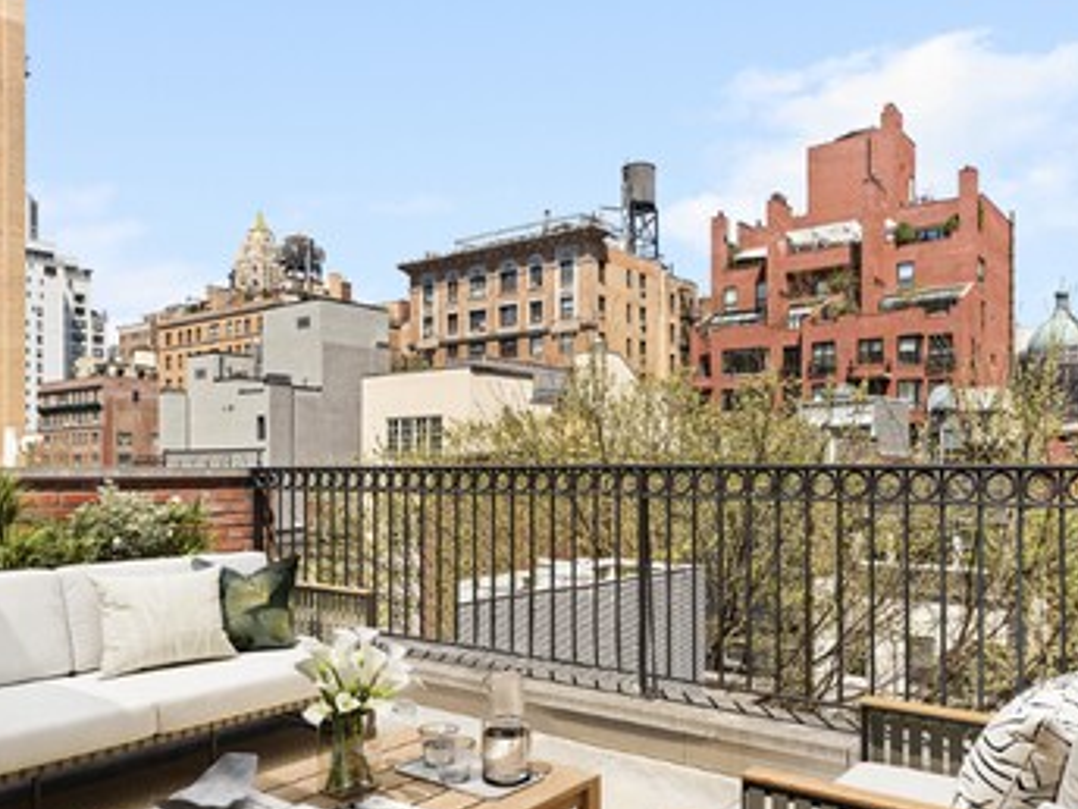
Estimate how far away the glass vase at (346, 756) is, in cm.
294.9
